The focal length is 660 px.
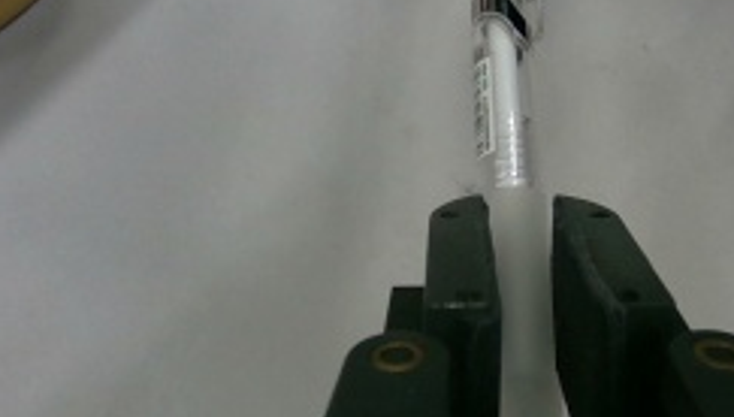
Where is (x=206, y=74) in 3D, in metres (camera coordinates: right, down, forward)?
(-0.040, -0.035, 0.176)

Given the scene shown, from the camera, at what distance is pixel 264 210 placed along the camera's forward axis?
0.164m

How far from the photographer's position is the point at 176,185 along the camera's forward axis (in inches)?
6.52

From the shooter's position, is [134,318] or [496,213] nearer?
[496,213]

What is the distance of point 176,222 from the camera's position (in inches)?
6.41

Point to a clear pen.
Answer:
(505, 116)

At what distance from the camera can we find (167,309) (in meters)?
0.156

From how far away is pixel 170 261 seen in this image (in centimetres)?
15.9

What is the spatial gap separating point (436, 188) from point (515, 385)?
0.086m

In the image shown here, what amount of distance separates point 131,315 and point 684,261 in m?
0.134

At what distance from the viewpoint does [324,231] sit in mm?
162

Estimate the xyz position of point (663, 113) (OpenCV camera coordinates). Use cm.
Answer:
(8.3, -2.7, 17.4)

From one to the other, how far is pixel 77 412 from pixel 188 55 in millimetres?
89

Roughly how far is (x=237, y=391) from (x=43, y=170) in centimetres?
7.0

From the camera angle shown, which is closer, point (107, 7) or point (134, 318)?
point (134, 318)

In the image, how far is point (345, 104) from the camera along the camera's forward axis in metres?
0.174

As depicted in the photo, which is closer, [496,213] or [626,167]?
[496,213]

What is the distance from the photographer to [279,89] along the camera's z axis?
17.5cm
